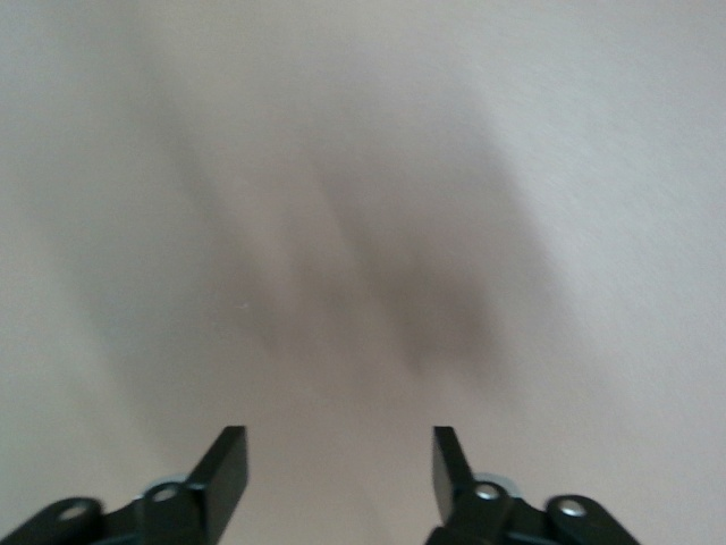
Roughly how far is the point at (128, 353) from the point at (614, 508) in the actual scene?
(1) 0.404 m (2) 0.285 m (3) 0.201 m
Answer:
2
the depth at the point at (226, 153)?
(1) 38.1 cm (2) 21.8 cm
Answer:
2
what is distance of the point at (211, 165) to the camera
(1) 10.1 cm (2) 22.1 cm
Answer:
2
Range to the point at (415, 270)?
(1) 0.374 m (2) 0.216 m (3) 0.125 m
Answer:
2
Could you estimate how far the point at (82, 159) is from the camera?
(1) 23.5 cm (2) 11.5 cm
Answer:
1
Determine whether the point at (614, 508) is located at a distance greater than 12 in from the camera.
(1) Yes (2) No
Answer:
2
